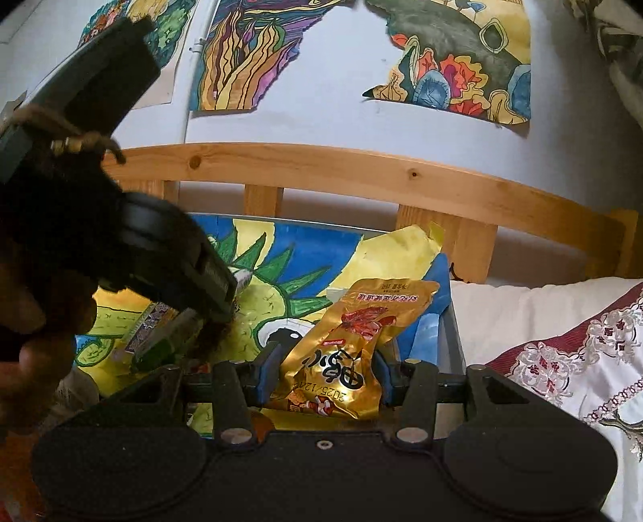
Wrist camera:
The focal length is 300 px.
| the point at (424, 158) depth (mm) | 354 |
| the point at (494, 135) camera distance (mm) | 321 |
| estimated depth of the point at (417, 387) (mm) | 78 |
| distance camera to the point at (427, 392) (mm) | 75 |
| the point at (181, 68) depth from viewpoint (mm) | 389 |
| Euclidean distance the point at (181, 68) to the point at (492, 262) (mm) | 575 |
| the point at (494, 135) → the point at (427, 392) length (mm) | 386 |
